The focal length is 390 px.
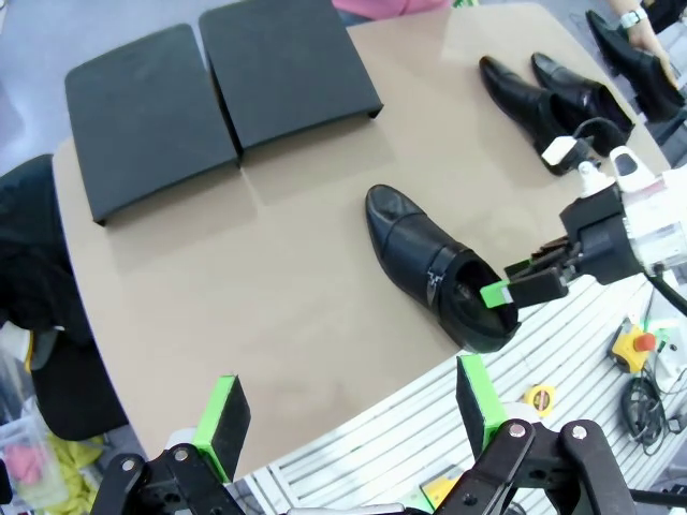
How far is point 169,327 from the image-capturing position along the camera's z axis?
0.471 metres

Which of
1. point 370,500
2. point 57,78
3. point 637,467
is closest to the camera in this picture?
point 370,500

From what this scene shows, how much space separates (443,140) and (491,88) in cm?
16.7

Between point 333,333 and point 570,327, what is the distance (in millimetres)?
512

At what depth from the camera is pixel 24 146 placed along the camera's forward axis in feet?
4.676

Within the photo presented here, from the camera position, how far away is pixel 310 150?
22.35 inches

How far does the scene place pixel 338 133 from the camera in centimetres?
58.2

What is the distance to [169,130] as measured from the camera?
18.18 inches

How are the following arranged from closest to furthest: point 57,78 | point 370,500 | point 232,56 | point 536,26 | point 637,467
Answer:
point 232,56 < point 370,500 < point 637,467 < point 536,26 < point 57,78

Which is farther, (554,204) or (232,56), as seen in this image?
(554,204)

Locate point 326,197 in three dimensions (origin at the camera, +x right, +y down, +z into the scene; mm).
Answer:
(-25, -94, 550)

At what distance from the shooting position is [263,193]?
1.768 feet

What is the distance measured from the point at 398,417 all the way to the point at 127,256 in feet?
1.611

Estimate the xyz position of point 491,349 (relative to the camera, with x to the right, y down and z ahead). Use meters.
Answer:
(0.184, 0.107, 0.459)

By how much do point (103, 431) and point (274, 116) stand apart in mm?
949

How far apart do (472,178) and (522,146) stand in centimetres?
13.9

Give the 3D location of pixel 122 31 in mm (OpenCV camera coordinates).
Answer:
(-1258, -1320, 1678)

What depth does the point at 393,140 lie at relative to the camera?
0.592 m

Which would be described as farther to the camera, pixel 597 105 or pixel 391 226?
pixel 597 105

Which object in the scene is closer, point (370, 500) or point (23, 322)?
point (370, 500)

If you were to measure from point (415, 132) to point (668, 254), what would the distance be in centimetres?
43.9

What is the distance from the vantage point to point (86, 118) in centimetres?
43.2

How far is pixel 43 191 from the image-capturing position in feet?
2.194
